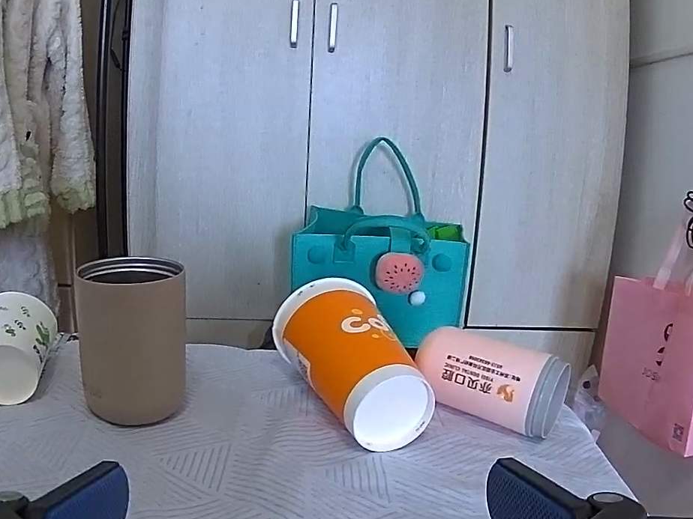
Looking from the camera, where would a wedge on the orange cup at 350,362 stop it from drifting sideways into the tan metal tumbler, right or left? left
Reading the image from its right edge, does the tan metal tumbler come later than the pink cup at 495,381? yes
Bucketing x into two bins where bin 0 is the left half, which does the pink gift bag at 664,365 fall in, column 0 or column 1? column 1
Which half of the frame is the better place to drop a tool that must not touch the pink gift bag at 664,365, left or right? left
